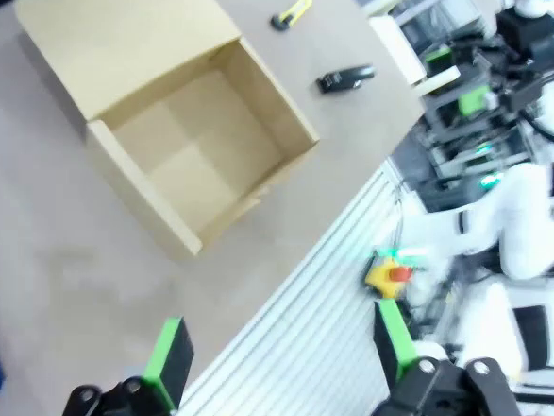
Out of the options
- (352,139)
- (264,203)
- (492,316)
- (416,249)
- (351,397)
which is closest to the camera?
(264,203)

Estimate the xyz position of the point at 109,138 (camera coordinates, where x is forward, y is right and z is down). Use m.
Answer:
(0.316, -0.171, -0.072)

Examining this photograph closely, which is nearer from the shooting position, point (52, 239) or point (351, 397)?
point (52, 239)

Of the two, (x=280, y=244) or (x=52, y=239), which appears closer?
(x=52, y=239)

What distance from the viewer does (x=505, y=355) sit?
1025 millimetres

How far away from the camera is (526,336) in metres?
1.270

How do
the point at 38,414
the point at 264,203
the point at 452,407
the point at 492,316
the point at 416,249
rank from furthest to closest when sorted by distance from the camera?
the point at 492,316 → the point at 416,249 → the point at 264,203 → the point at 38,414 → the point at 452,407

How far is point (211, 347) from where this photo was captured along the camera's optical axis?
1.388ft

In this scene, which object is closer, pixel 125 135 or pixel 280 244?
pixel 125 135

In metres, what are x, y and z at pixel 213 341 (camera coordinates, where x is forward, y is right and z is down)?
(0.427, -0.084, 0.177)

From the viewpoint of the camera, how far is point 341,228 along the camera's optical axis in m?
0.766

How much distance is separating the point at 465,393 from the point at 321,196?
493 millimetres

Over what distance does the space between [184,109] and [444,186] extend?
2326mm

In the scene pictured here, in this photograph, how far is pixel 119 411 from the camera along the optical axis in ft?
0.274

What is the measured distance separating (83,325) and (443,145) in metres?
2.606

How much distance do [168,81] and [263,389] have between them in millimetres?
556

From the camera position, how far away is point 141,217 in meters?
0.384

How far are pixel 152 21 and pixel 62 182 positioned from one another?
0.737 ft

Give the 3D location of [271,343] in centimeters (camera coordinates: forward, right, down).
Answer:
(62.3, -1.1, 26.0)

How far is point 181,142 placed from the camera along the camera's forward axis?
44.8 centimetres

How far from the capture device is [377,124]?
27.08 inches

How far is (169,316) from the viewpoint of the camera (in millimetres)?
402

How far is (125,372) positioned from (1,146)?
1.036 ft
